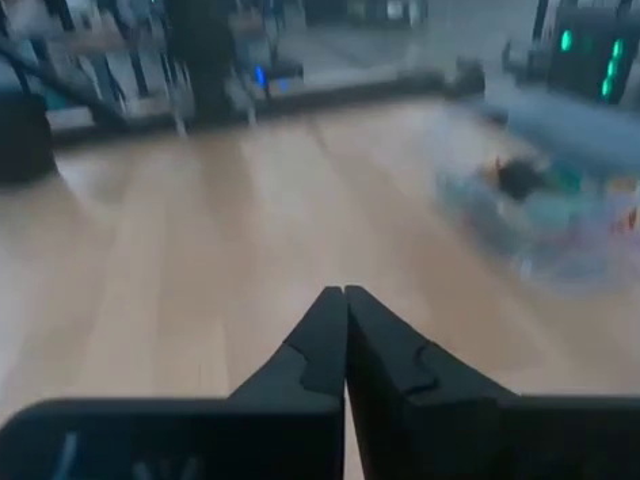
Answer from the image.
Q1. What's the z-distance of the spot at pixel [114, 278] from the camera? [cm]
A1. Somewhere near 36.2 cm.

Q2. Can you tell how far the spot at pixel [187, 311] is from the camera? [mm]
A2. 324 mm.

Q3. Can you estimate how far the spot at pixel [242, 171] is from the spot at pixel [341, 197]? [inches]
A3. About 5.7 in, straight-line.

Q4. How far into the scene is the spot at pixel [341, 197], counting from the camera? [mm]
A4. The depth is 464 mm.

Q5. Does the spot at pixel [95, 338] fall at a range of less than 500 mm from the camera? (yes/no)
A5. yes

